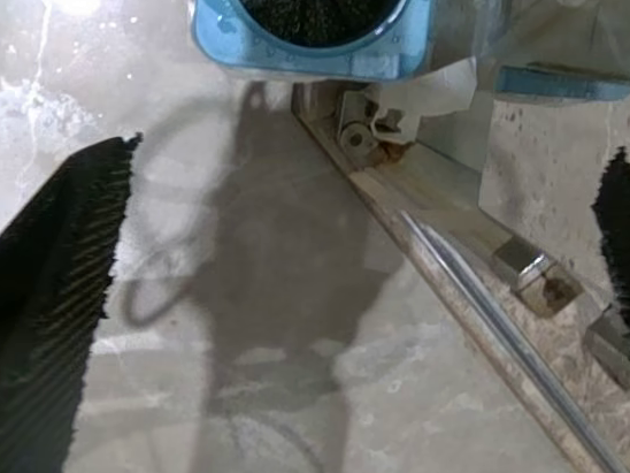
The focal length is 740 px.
### From where this photo was taken, how far away is the spot at (x=250, y=368)? Reply in plain English.
54.6 centimetres from the camera.

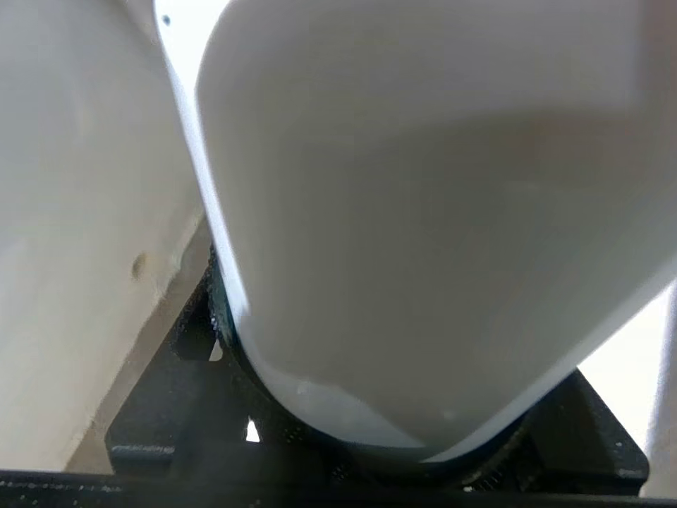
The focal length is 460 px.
### From where this photo was taken, how far away is the spot at (x=112, y=297)? Reply in plain English.
23.7 centimetres from the camera.

